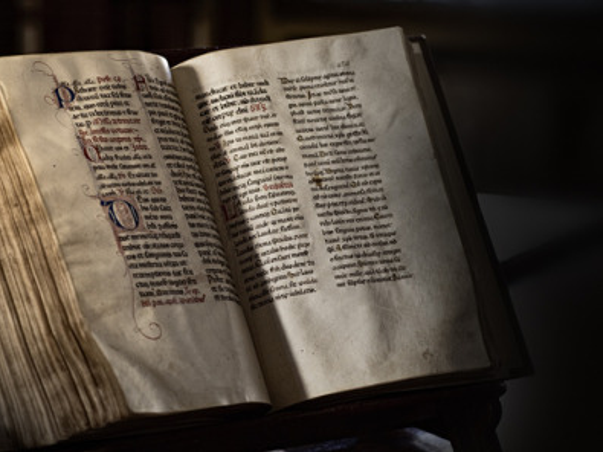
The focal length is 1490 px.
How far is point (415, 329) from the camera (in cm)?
121.2
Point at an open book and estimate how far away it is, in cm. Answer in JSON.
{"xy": [202, 231], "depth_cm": 120.2}
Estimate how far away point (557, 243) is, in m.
1.348
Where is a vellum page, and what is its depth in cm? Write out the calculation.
Position in the image: (333, 213)
Endpoints: (269, 45), (394, 380)
Size in pixels = √((394 - 269)² + (380 - 45)²) = 358 px
Real size ≈ 29.7 cm
Depth = focal length · real size / size in pixels = 1490 · 29.7 / 358 = 123.6 cm
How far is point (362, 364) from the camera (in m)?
1.192
